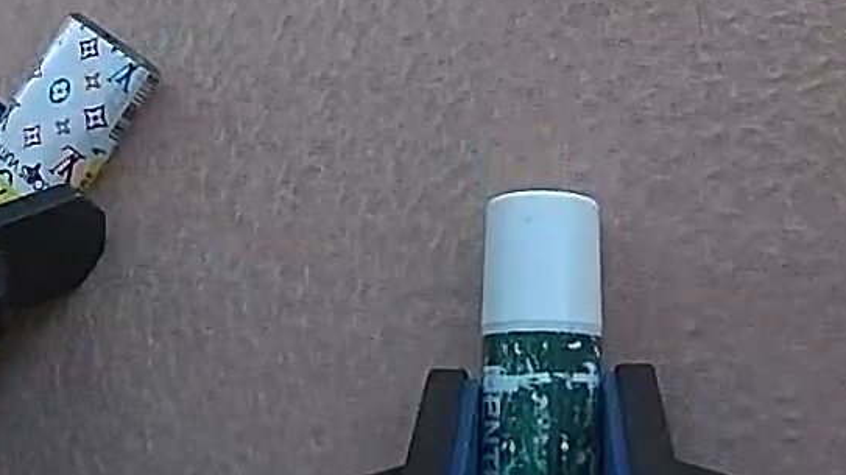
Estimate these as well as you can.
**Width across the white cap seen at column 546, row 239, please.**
About 1.5 cm

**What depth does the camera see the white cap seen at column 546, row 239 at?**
About 12.4 cm

